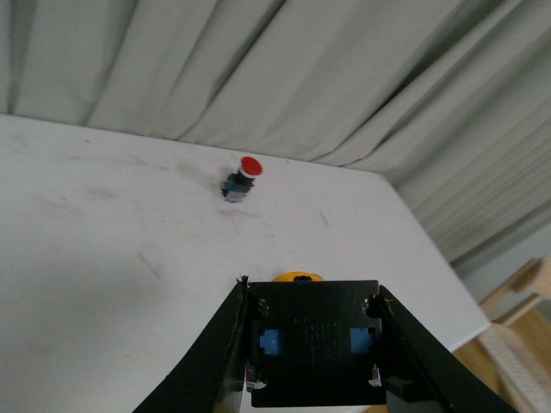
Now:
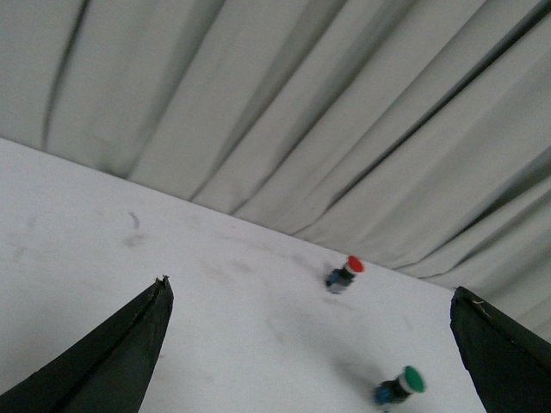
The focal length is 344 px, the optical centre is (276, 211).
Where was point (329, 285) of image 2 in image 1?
[226, 194]
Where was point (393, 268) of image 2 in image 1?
[310, 160]
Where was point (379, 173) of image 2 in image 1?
[263, 46]
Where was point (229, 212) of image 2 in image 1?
[79, 121]
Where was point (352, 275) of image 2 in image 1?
[251, 179]
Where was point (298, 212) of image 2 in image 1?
[172, 111]
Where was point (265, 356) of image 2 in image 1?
[134, 299]
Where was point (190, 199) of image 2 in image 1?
[9, 111]
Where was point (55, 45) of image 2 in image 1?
out of view
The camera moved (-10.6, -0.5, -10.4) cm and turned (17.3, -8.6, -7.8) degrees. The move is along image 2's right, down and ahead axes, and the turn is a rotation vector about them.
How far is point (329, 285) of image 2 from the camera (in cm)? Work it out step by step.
Match in image 1: (226, 194)
Lens distortion: small
With the camera's turn undone = (226, 194) rotated by (-17.3, 8.6, 7.8) degrees = (273, 296)
Shift in x = 273 - 329 = -56 px
Pixels from centre = 273 - 276 = -3 px
Depth = (focal length × move right - pixels from centre × move ahead) / shift = (344 × (-10.6) - (-3) × (-10.4)) / (-56) = (-3646.4 - 31.2) / (-56) = -3677.6 / (-56) = 65.7 cm
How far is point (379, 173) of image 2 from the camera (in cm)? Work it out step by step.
Match in image 1: (263, 46)
Lens distortion: small
With the camera's turn undone = (263, 46) rotated by (-17.3, 8.6, 7.8) degrees = (328, 163)
Shift in x = 328 - 379 = -51 px
Pixels from centre = 328 - 276 = 52 px
Depth = (focal length × move right - pixels from centre × move ahead) / shift = (344 × (-10.6) - 52 × (-10.4)) / (-51) = (-3646.4 - (-540.8)) / (-51) = -3105.6 / (-51) = 60.9 cm
